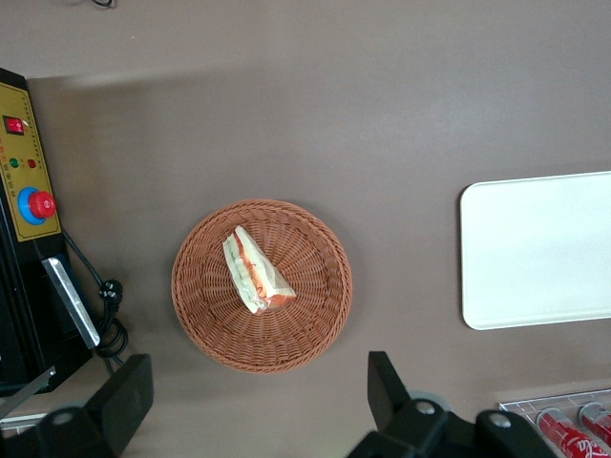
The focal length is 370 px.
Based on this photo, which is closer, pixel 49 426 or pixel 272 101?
pixel 49 426

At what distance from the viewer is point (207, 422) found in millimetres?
693

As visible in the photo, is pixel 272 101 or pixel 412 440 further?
pixel 272 101

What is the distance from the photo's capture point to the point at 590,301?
2.173 ft

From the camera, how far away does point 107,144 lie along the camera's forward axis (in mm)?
612

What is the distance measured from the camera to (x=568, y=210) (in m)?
0.64

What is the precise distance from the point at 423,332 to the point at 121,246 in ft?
1.82

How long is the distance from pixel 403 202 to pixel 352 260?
0.13 meters

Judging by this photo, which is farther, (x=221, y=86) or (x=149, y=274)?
(x=149, y=274)

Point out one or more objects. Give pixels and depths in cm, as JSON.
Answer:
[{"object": "basket", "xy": [263, 283], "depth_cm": 55.5}, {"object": "tray", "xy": [537, 249], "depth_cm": 64.6}]

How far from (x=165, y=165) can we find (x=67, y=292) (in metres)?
0.25

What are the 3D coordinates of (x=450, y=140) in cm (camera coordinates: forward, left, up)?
(61.8, -23.8, 15.6)

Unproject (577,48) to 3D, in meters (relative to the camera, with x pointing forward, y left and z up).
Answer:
(0.597, -0.435, 0.301)

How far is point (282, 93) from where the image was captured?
1.980 ft

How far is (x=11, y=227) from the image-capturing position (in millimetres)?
521

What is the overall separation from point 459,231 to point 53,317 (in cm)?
68.4

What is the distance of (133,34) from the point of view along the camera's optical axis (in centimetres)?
58.7

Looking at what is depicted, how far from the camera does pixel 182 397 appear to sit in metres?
0.68
